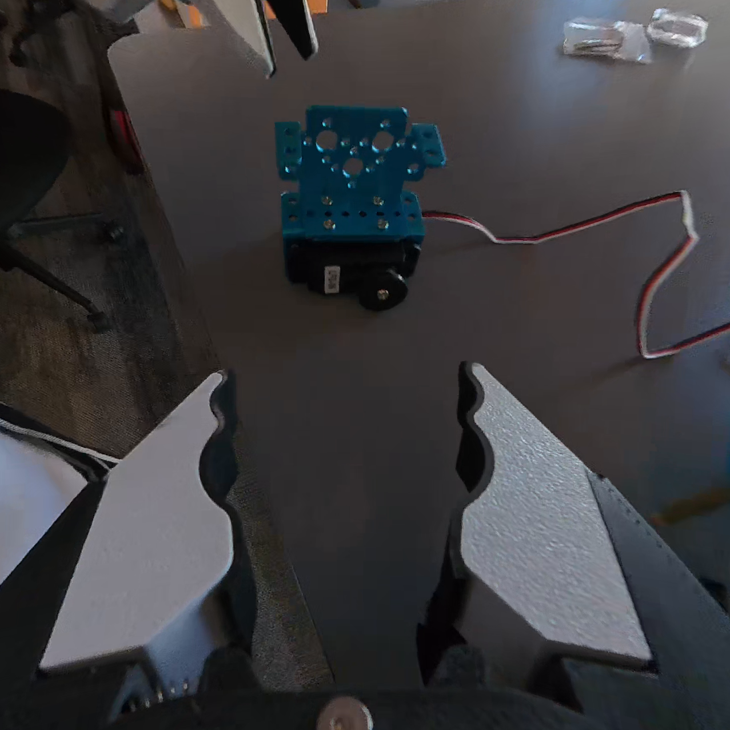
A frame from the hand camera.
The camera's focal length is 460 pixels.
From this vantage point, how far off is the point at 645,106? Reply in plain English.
From where the picture was taken, the point at 645,106 is about 31.9 cm away.
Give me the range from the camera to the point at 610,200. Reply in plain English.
The camera is separated from the point at 610,200 by 26.1 cm.
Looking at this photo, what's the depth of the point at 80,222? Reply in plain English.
The distance from the camera to the point at 80,222 comes out to 151.7 cm.
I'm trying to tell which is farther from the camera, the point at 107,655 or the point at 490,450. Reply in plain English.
Looking at the point at 107,655 and the point at 490,450, the one further back is the point at 490,450.
